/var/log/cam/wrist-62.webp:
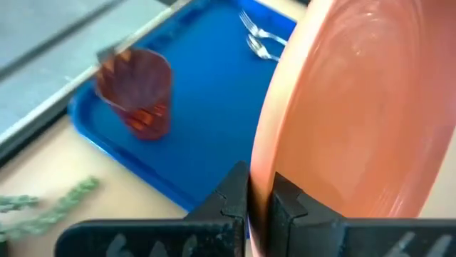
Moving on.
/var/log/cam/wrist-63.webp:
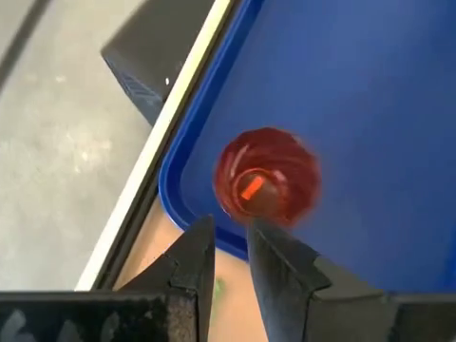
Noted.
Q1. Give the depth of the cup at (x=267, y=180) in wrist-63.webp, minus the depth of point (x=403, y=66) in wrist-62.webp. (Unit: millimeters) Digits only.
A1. 120

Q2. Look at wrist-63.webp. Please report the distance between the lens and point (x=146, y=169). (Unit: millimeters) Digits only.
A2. 395

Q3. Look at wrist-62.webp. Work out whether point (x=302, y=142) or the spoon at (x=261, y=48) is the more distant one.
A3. spoon at (x=261, y=48)

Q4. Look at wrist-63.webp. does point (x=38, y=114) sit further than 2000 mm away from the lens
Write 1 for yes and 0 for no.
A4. 0

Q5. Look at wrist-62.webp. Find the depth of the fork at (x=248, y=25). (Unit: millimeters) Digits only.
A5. 536

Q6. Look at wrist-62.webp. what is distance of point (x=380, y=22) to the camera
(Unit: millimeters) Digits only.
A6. 122

